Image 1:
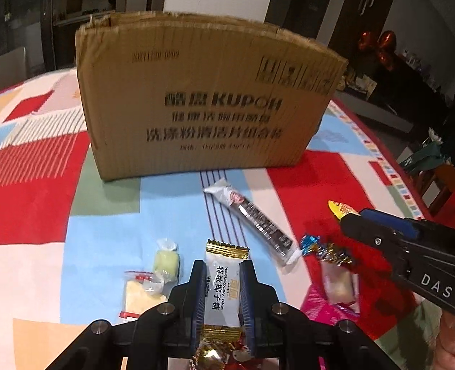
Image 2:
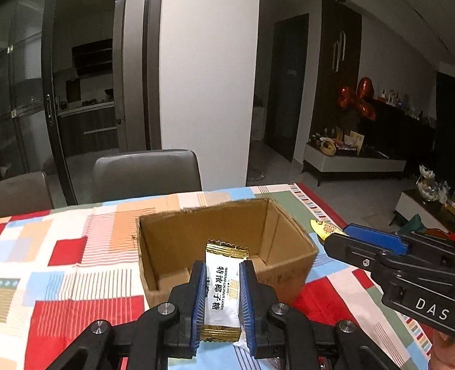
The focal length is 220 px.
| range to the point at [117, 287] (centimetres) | 36 |
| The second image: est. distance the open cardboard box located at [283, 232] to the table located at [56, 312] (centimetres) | 46 |
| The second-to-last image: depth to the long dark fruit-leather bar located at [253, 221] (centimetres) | 19 |
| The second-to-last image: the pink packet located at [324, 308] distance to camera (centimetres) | 14 |
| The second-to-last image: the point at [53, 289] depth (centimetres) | 12 |
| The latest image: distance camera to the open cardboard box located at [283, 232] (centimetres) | 36 |
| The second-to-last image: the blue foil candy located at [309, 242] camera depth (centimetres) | 19 |
